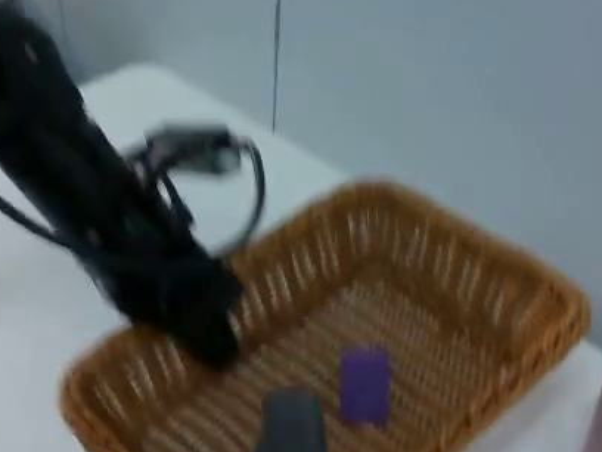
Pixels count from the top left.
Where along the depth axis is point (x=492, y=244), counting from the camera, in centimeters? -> 71.4
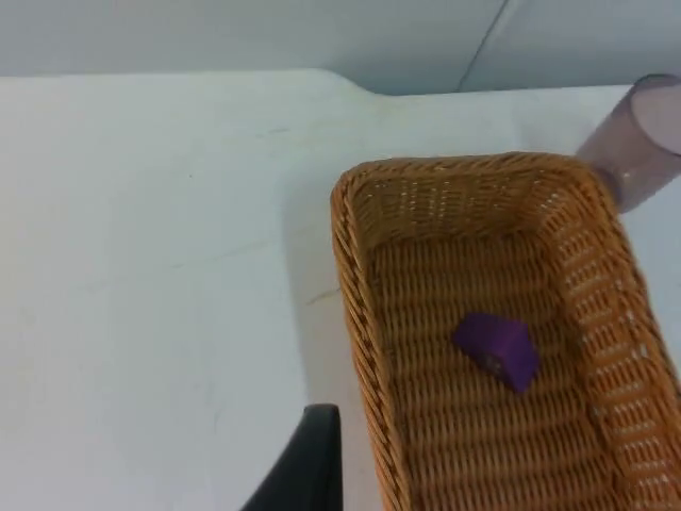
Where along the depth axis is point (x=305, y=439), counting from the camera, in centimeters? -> 13.2
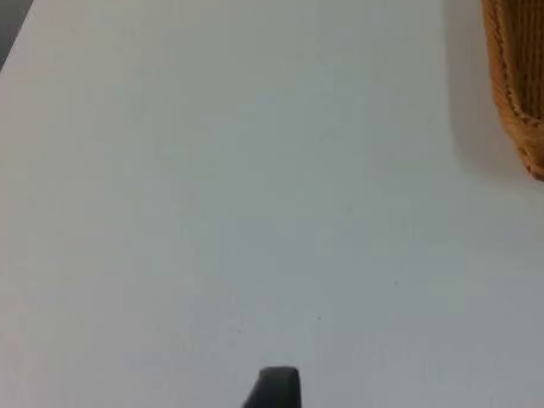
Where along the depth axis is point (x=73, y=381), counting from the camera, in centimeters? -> 44.8
